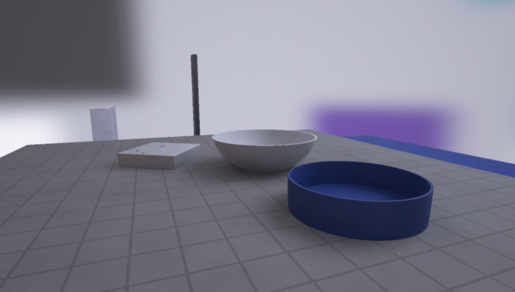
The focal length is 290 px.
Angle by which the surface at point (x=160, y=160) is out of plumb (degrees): 0°
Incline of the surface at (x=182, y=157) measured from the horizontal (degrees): 90°
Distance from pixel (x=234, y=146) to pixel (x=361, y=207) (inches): 8.3 inches
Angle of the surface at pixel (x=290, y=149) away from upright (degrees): 21°
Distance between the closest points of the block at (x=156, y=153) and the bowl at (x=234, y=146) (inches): 2.1 inches
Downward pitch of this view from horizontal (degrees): 11°
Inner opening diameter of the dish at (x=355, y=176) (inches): 5.3 inches
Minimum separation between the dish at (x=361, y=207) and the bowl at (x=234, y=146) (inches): 1.8 inches
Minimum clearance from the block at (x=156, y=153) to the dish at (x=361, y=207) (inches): 8.0 inches
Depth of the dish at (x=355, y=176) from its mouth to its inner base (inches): 1.2 inches
